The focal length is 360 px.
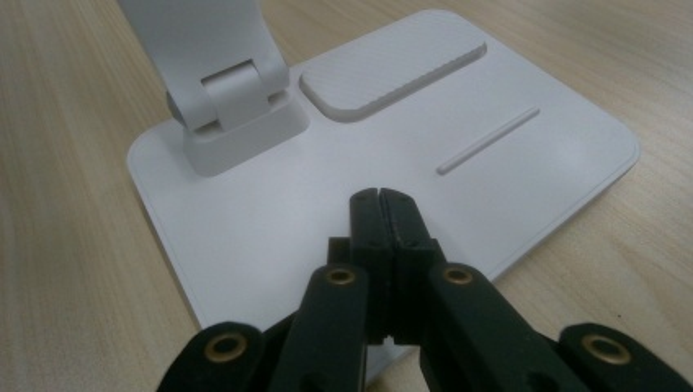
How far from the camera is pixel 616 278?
0.398 feet

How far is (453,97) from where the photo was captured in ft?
0.495

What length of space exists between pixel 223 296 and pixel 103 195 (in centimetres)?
8.0

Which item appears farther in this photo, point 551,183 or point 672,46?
point 672,46

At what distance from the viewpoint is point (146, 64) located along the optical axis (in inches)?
7.76

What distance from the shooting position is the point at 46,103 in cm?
18.0

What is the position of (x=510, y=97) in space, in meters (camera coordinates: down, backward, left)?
(-0.042, -0.152, -0.071)

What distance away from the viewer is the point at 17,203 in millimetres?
145

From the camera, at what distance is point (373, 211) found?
9.1 centimetres

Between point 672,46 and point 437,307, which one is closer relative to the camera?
point 437,307

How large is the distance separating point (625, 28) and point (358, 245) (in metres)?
0.235

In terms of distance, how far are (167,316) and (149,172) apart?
53 mm

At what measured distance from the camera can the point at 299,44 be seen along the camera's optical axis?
0.206 m

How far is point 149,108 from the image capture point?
0.578 feet

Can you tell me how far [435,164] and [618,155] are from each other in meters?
0.071

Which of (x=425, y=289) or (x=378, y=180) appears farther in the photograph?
(x=378, y=180)

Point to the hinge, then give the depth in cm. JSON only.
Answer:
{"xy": [232, 98], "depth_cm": 11.7}

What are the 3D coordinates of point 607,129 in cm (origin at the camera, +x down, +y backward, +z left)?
(-2.7, -14.2, -10.5)
